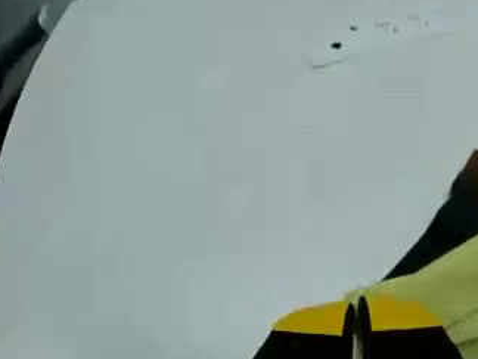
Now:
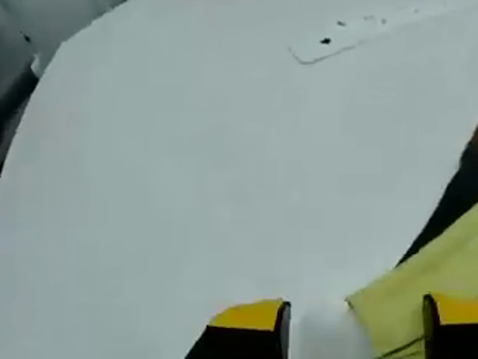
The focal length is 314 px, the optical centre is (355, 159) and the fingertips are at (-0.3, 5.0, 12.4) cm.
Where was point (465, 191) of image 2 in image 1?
[454, 220]
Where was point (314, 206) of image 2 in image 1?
[311, 214]
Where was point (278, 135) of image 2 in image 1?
[283, 139]
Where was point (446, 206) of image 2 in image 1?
[430, 231]
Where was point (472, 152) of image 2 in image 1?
[462, 184]
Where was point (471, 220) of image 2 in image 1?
[463, 255]
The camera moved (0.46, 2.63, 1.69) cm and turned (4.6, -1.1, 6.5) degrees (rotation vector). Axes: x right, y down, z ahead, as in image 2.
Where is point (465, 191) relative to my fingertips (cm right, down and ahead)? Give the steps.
In image 1: (454, 220)
Lens distortion: small
With the camera's turn undone = (454, 220) rotated by (-4.6, 1.1, -6.5) degrees = (470, 235)
Shift in y = 235 - 191 = 44 px
Pixels from centre = 235 - 159 = 76 px
Depth = (focal length * move down - pixels from centre * move ahead) / shift = (314 * 2.63 - 76 * 1.69) / 44 = (825.82 - 128.44) / 44 = 697.38 / 44 = 15.8 cm
Right of the camera ≈ 5.9 cm
Down from the camera ≈ 1.7 cm
From the fingertips = (right, down, depth) - fingertips = (5.9, 1.7, 15.8) - (-0.3, 5.0, 12.4) = (6.2, -3.3, 3.4) cm
Between the fingers? no
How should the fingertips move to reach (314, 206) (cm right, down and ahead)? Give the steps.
In image 1: (311, 214)
Lens distortion: small
With the camera's turn undone = (311, 214) rotated by (-4.6, 1.1, -6.5) degrees = (324, 245)
Shift in y = 245 - 206 = 39 px
Pixels from centre = 245 - 159 = 86 px
Depth = (focal length * move down - pixels from centre * move ahead) / shift = (314 * 2.63 - 86 * 1.69) / 39 = (825.82 - 145.34) / 39 = 680.48 / 39 = 17.4 cm
Right of the camera = (x - centre x) * depth / focal length = (314 - 355) * 17.4 / 314 = -2.3 cm
Down from the camera = (y - centre y) * depth / focal length = (206 - 159) * 17.4 / 314 = 2.6 cm
From the fingertips = (right, down, depth) - fingertips = (-2.3, 2.6, 17.4) - (-0.3, 5.0, 12.4) = (-2.0, -2.4, 5.0) cm
Between the fingers? no
